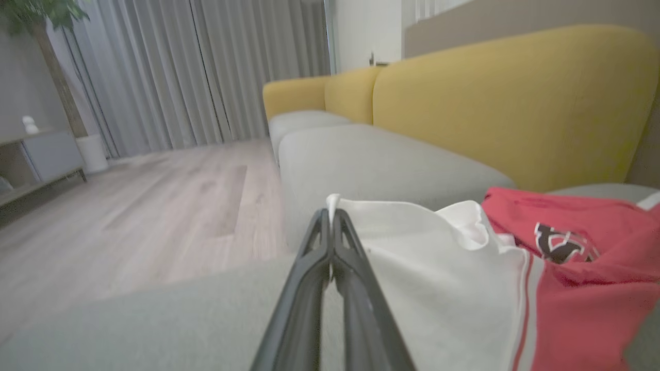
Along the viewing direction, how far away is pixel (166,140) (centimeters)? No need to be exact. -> 315
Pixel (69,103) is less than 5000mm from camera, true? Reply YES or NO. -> YES
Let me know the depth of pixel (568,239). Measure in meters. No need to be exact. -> 0.25
